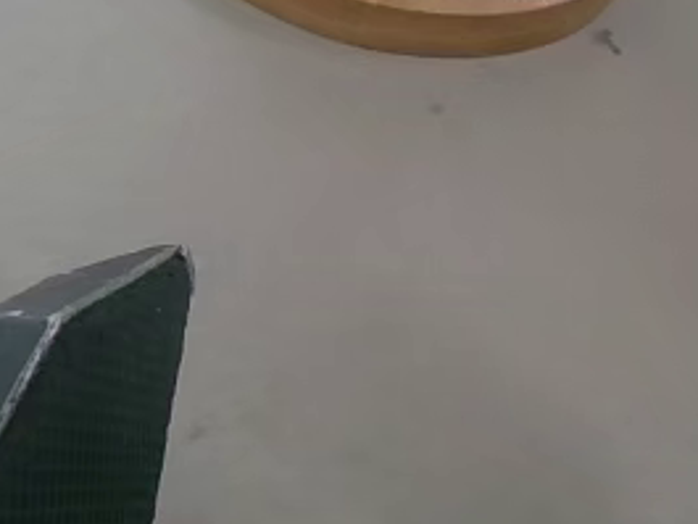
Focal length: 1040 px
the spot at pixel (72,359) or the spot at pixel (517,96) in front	The spot at pixel (72,359).
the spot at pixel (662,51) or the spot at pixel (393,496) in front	The spot at pixel (393,496).
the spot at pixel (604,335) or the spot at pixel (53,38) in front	The spot at pixel (604,335).
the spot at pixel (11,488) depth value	7 centimetres.
